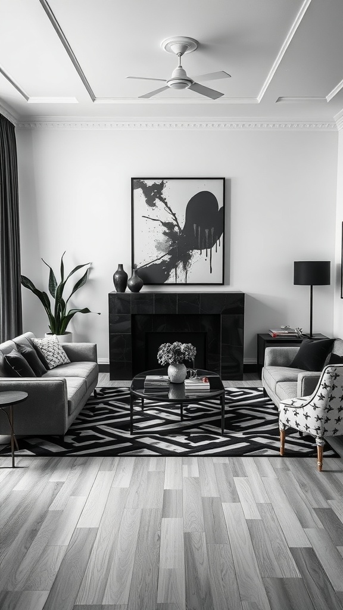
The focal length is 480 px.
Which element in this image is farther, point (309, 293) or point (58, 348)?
point (309, 293)

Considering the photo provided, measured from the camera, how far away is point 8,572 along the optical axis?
7.04ft

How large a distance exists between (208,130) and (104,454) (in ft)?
13.5

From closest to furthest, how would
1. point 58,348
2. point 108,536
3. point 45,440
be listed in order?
point 108,536, point 45,440, point 58,348

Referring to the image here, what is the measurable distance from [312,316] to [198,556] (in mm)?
4026

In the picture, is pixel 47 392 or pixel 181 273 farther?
pixel 181 273

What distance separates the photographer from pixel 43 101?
518 cm

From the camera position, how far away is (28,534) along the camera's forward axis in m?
2.46

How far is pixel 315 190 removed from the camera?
5.93 metres

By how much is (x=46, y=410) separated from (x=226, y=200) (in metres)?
3.55

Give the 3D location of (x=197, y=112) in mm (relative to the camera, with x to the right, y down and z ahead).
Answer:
(308, -2232, 5578)

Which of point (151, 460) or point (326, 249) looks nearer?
point (151, 460)

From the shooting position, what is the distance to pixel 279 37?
372 centimetres

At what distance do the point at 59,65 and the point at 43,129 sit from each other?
1761 mm

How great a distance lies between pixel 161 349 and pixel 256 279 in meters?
2.36

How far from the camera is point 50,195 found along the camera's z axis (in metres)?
5.95

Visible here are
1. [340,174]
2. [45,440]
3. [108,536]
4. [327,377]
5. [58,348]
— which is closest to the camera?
[108,536]

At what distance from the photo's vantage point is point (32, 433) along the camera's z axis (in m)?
3.58

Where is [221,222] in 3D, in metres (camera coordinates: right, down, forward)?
(0.62, -1.02, 5.92)

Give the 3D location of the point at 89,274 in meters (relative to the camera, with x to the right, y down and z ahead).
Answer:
(-1.04, -0.38, 6.02)

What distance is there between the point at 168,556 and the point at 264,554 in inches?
17.9

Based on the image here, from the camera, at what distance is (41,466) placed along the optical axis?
3.30m

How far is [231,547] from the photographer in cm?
233
